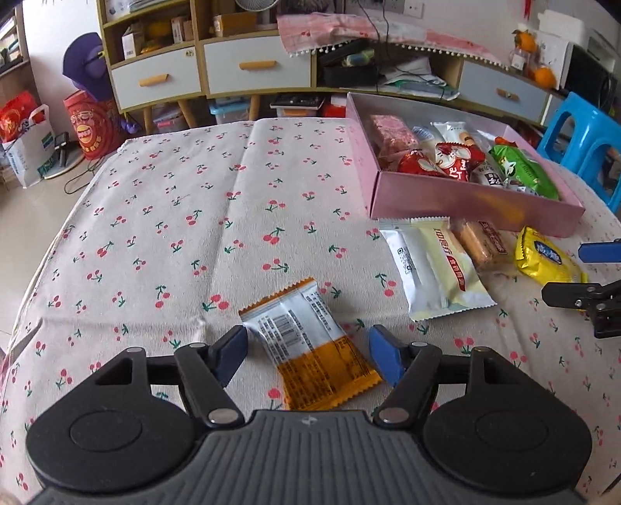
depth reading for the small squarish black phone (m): no small squarish black phone in this image
orange-and-white packet pixel: [310, 343]
Distance (point [447, 313], point [547, 339]) (m): 0.09
